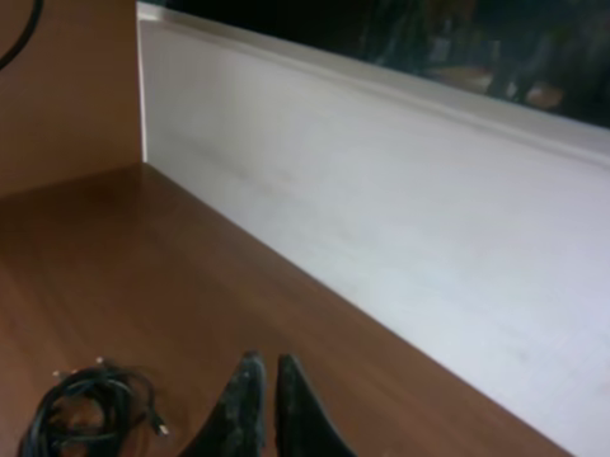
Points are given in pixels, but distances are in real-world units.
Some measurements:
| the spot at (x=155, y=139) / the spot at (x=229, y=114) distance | 12 inches |
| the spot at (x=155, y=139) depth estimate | 41 inches |
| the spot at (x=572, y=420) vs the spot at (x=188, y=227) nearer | The spot at (x=572, y=420) |
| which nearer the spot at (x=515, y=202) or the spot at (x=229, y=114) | The spot at (x=515, y=202) |
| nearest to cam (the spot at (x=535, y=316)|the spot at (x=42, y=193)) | The spot at (x=535, y=316) |
